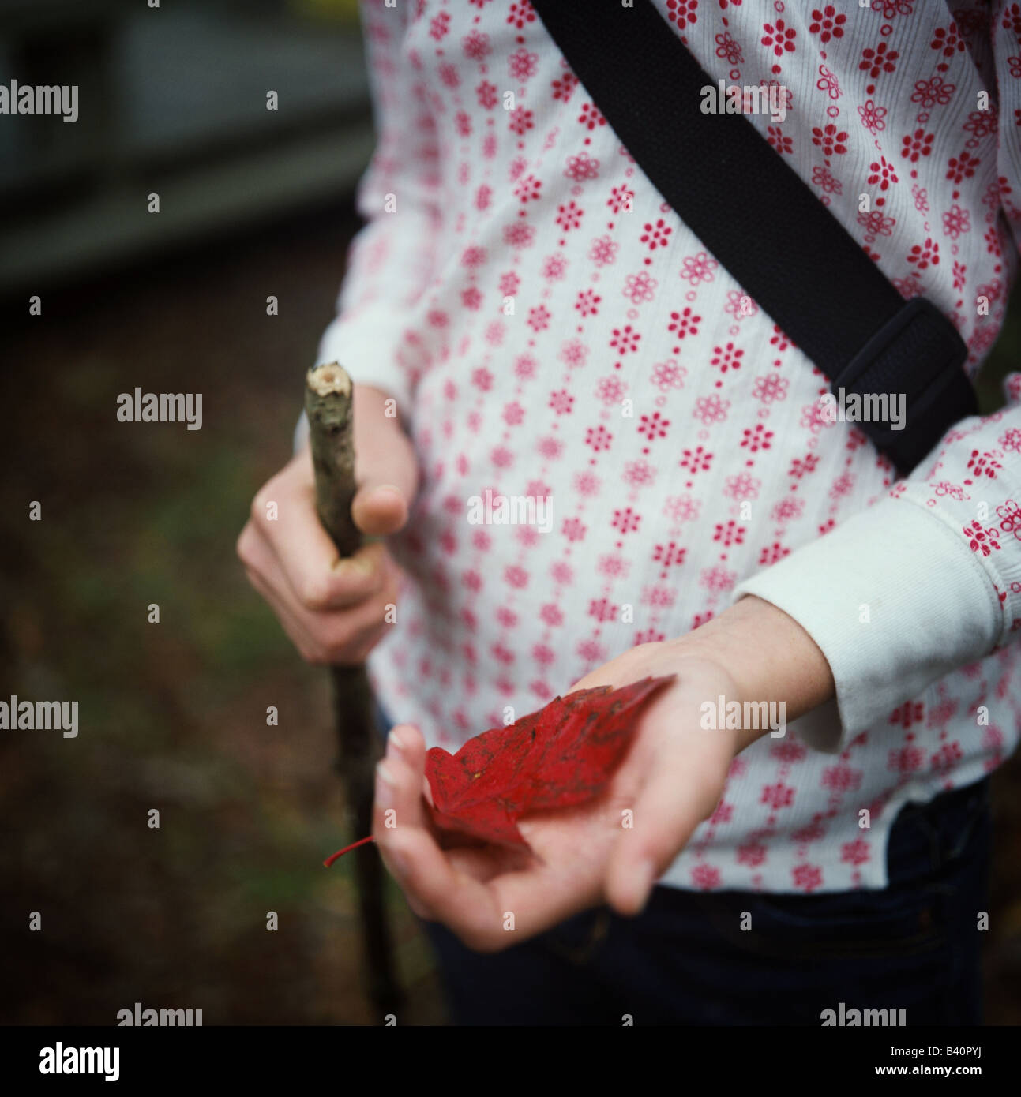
Input: farther from camera: the dark blue jeans at pixel column 765, row 956 or the red fallen leaf at pixel column 534, row 764? Use a full sentence.
Output: Out of the dark blue jeans at pixel column 765, row 956 and the red fallen leaf at pixel column 534, row 764, the one further from the camera is the dark blue jeans.
Input: I'm wondering how far the wooden walking stick at pixel column 349, row 678 is from the red fallen leaf at pixel column 534, row 764. Use a full sentence.
Output: The distance of the red fallen leaf at pixel column 534, row 764 from the wooden walking stick at pixel column 349, row 678 is about 10 in.
